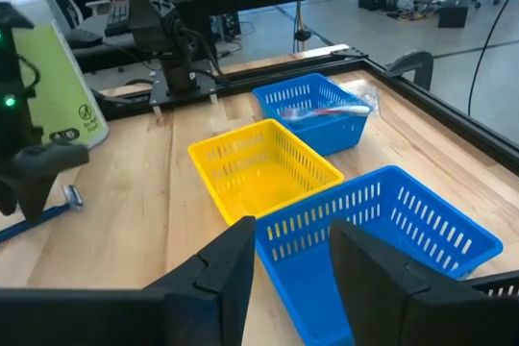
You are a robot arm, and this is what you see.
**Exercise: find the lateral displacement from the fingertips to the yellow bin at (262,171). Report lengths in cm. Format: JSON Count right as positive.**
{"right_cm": -1.9}

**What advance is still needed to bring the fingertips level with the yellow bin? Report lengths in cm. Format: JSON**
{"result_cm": 27.4}

